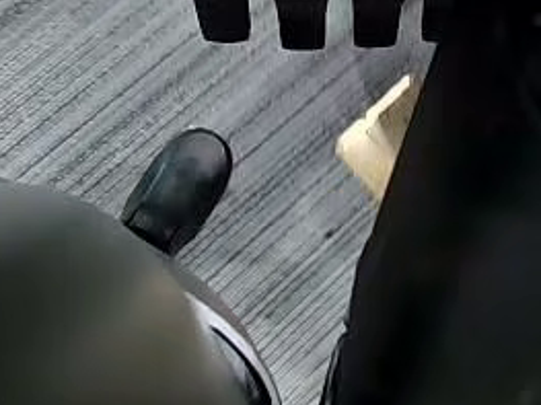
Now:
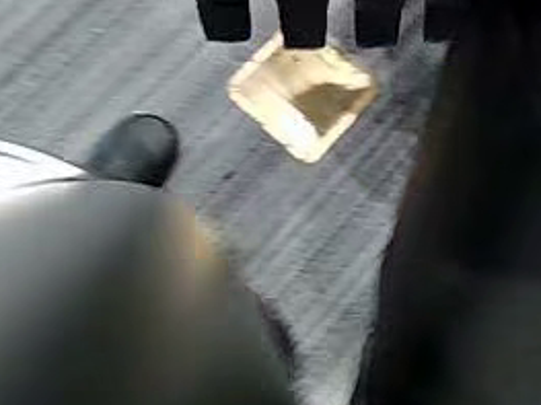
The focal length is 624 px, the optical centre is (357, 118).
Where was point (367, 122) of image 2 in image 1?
hidden
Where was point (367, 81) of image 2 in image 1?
hidden
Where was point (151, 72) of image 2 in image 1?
[257, 123]
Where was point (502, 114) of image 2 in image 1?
on the gripper
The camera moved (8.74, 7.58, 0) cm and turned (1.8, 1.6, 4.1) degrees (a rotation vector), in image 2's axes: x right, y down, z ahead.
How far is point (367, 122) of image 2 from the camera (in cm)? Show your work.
Match in image 1: hidden, so can't triangulate
Depth ≈ 63.8 cm
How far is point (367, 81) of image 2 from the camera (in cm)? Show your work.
Match in image 1: hidden, so can't triangulate
Depth ≈ 64.3 cm
